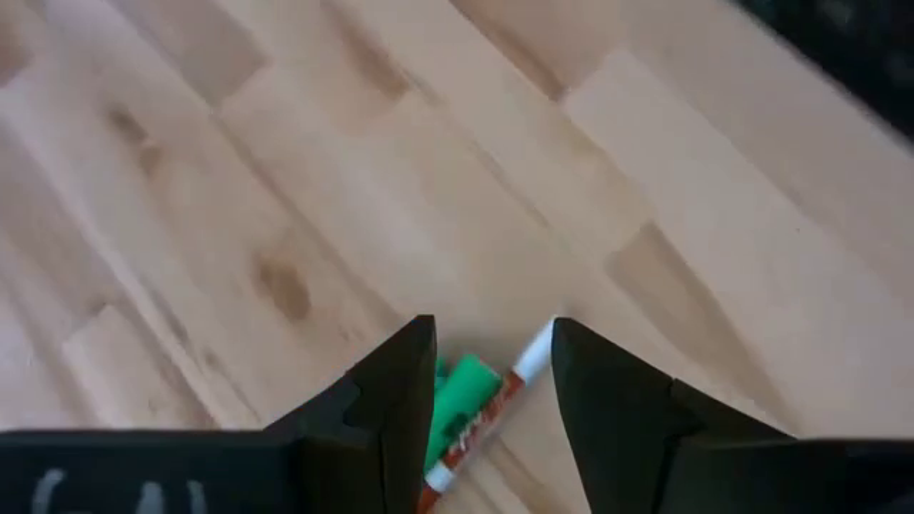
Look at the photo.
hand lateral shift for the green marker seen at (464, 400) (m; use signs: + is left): 0.008
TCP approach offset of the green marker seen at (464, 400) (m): 0.066
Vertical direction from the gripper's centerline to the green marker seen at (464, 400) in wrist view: down
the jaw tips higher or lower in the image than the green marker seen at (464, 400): higher
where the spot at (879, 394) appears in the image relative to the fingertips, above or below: below
